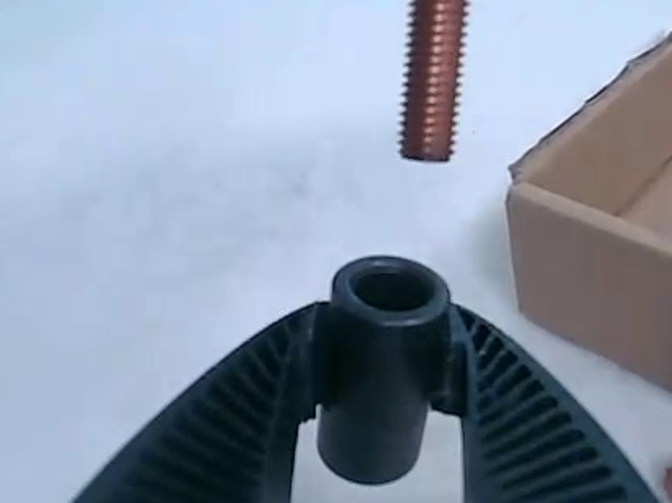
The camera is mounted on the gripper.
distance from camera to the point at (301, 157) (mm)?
Approx. 274mm

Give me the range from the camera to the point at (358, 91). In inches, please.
Approx. 12.1in

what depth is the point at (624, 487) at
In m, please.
Approx. 0.086m

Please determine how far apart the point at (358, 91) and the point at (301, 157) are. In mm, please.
Approx. 52mm

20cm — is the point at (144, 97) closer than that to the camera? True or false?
False

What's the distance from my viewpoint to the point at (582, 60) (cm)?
Approx. 29.2cm

